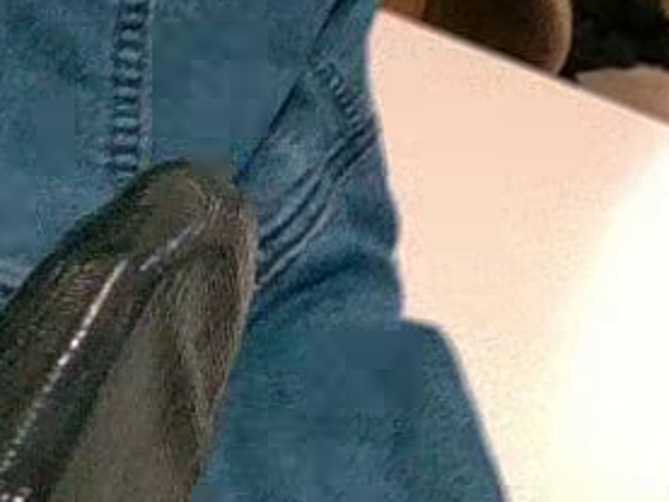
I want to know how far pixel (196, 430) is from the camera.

9.0 cm

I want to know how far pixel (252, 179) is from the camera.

26.7 cm

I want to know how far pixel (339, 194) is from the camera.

28.2 cm

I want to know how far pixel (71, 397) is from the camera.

7.0 cm

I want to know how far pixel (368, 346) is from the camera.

25.6 cm

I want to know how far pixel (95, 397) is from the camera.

7.0 cm

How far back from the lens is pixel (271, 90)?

27.7 cm

